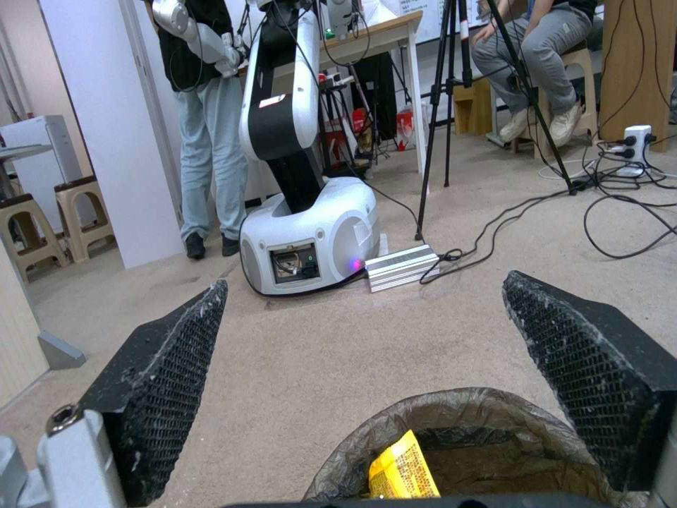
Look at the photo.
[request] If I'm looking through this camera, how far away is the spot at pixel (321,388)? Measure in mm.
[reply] 805 mm.
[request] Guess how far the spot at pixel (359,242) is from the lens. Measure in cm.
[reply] 116.1 cm.
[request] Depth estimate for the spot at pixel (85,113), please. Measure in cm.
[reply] 171.2 cm.
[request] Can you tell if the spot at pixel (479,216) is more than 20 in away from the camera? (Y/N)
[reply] Y.
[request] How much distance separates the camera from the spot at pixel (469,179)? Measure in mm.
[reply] 1843 mm.
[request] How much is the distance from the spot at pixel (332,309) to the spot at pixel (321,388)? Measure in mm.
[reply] 288 mm.
